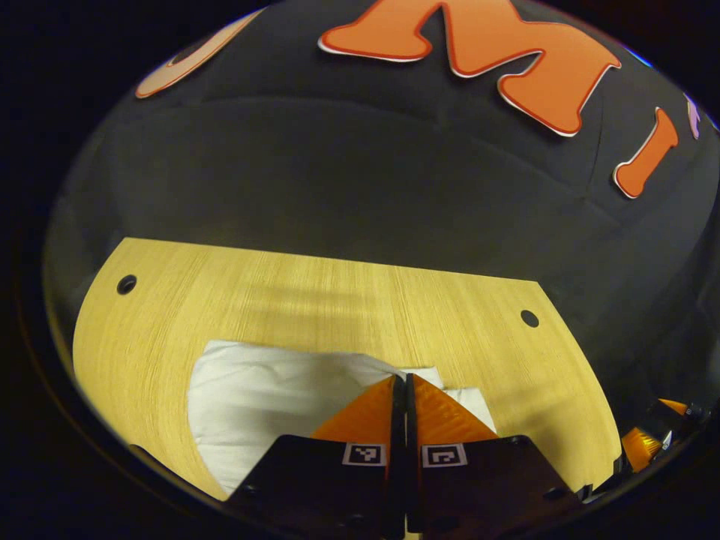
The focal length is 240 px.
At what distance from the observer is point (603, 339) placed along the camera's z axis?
17.45 inches

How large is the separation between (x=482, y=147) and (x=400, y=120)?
0.357 feet

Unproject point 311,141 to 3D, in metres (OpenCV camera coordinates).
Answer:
(-0.060, -0.157, 0.225)

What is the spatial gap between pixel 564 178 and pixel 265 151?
428 mm

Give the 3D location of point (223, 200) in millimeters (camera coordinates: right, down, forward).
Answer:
(-192, -106, 281)

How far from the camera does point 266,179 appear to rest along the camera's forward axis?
262mm

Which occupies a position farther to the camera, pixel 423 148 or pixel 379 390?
pixel 423 148

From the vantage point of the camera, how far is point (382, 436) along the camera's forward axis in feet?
0.236

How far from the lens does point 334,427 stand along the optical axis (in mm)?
80

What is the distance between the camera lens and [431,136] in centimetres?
22.2

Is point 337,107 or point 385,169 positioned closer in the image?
point 337,107

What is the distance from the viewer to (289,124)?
20.4 cm

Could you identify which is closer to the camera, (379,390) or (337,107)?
(379,390)

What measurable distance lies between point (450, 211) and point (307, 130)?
229 millimetres

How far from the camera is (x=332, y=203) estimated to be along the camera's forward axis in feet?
0.992

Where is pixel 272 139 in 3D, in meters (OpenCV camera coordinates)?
(-0.104, -0.160, 0.218)

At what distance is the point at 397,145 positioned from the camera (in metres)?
0.233

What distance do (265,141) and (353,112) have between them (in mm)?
102

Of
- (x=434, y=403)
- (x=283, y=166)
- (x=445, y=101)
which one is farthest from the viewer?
(x=283, y=166)

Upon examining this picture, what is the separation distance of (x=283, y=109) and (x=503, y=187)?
305mm

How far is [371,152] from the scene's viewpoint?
241 millimetres

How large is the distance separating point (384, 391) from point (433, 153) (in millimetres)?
273

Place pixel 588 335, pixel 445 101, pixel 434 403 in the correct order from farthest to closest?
pixel 588 335, pixel 445 101, pixel 434 403
